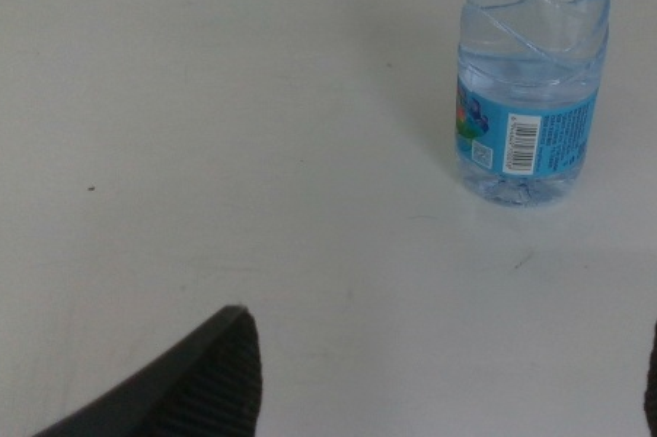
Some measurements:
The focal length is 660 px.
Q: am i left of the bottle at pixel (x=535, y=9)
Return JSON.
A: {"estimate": true}
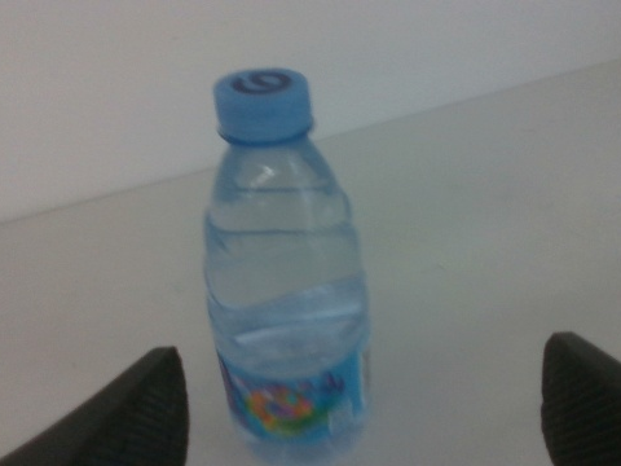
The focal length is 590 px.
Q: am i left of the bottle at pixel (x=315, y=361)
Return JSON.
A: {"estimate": false}
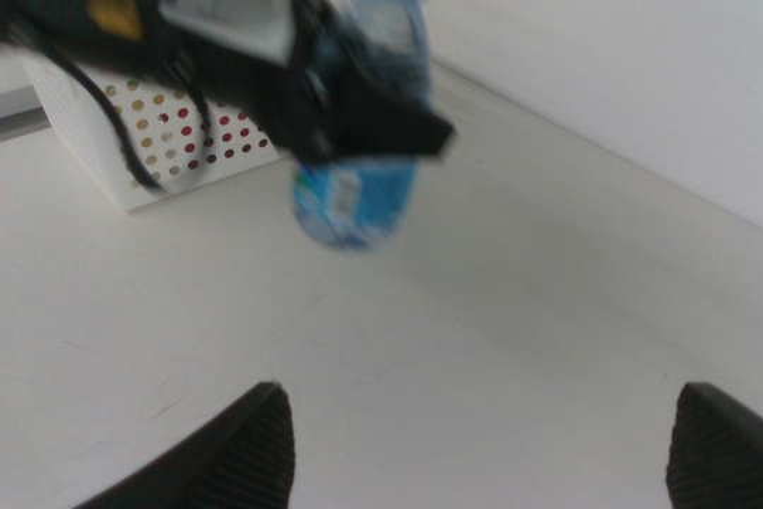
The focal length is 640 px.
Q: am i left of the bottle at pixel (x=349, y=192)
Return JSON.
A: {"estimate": false}
